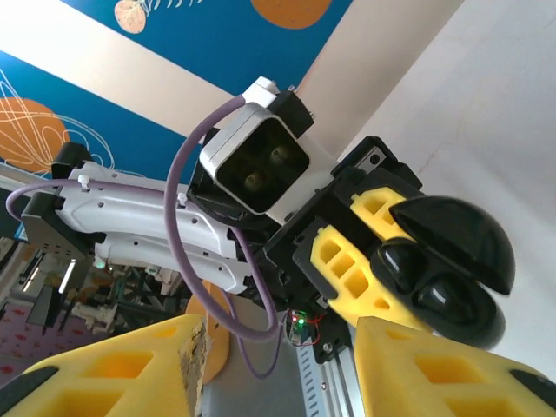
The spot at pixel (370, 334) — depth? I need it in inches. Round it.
It's 3 inches away.

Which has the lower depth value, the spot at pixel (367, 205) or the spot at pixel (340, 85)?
The spot at pixel (367, 205) is nearer the lens.

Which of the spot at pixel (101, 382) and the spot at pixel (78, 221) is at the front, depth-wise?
Looks like the spot at pixel (101, 382).

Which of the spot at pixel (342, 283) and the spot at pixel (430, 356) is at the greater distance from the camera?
The spot at pixel (342, 283) lies farther out.

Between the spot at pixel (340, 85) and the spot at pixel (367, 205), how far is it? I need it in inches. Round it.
About 22 inches.

